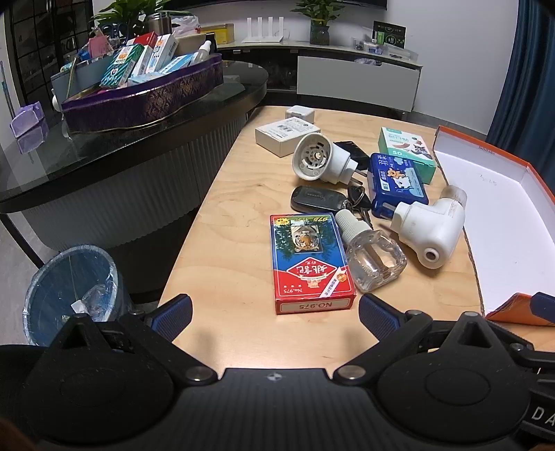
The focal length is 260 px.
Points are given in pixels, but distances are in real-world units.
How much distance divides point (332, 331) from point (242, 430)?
14.9cm

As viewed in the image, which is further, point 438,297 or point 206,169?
point 206,169

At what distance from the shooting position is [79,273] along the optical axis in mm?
390

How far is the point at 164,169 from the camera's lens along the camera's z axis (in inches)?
15.04

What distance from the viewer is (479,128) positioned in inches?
52.67

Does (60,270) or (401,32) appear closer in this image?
(60,270)

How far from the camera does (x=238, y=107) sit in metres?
0.363

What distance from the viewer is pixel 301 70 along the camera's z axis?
1059mm

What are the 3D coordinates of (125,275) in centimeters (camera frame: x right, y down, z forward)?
(-34.7, 9.0, 51.7)

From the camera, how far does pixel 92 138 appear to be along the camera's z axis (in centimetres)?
28.9

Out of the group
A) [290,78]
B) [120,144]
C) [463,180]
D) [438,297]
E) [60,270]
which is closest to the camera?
[438,297]

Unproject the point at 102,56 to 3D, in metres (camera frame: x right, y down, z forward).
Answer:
(-0.369, -0.380, 0.352)

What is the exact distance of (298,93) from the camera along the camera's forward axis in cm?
115.9

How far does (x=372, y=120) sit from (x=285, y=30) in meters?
1.274

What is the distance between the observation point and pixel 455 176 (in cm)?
32.5

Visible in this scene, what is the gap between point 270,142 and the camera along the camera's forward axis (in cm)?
33.7

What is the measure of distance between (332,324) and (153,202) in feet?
1.171

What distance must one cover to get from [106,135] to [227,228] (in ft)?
0.796

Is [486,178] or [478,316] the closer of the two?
[478,316]

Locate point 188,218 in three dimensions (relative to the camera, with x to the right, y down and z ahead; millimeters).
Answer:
(-173, -35, 488)

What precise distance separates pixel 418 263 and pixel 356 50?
1.301m

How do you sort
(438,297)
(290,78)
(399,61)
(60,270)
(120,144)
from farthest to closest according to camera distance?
1. (290,78)
2. (399,61)
3. (60,270)
4. (120,144)
5. (438,297)

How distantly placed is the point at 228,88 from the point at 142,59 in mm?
202
